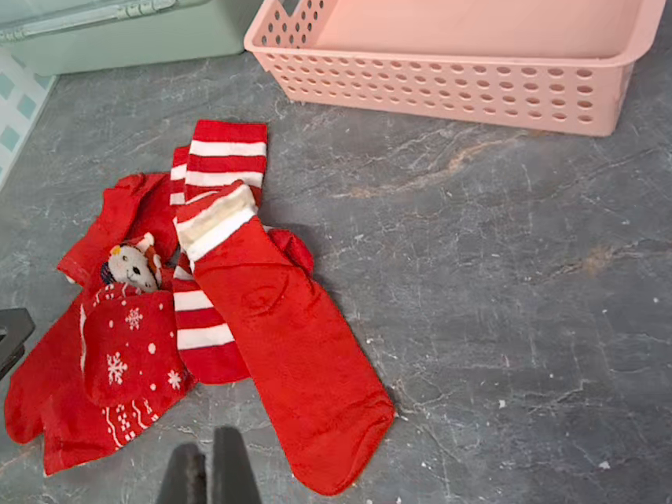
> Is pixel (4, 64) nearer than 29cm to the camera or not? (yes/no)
No.
